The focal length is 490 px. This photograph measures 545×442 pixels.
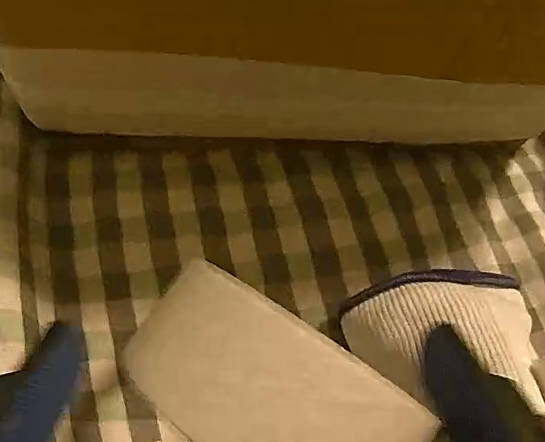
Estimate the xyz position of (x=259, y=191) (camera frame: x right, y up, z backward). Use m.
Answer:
(-0.005, 0.011, -0.183)

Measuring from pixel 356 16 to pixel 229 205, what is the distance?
3.45 inches

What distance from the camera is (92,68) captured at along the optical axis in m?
0.126

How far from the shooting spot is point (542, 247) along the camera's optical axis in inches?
7.13

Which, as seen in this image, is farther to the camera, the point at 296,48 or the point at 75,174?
the point at 75,174

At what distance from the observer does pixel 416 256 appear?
0.588 feet

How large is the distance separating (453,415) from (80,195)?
0.471ft

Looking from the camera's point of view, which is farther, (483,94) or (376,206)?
(376,206)

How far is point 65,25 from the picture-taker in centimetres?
10.8

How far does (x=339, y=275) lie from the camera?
17.2cm

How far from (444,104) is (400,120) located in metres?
0.017

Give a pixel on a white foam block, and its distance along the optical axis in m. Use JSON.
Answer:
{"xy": [281, 399], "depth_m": 0.085}

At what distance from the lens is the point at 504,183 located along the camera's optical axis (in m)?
0.199

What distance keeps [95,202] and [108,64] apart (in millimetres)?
62

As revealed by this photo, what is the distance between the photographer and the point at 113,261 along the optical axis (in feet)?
0.528

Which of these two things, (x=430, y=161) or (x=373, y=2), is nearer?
(x=373, y=2)

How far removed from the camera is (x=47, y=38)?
4.39 inches

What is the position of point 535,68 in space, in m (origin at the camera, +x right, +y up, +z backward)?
(0.086, 0.048, -0.135)
